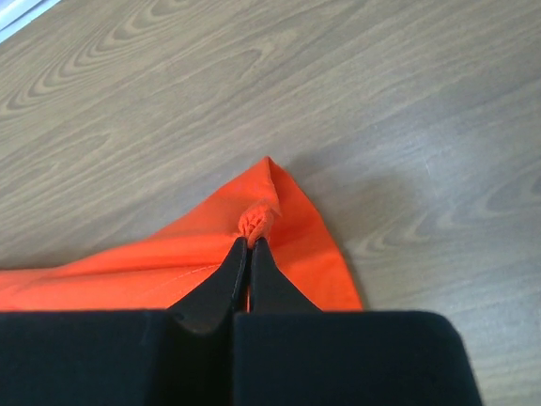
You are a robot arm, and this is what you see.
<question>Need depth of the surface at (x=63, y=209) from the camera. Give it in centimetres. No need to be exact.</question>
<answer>33 cm</answer>
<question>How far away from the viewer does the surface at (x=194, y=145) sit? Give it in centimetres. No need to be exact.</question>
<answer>29 cm</answer>
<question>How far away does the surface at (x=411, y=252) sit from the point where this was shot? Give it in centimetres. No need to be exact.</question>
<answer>24 cm</answer>
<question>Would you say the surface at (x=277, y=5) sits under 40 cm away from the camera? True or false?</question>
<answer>true</answer>
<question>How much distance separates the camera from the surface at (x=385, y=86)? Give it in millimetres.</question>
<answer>246 mm</answer>
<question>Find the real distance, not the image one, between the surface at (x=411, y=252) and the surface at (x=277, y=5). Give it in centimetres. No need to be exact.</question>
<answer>20 cm</answer>
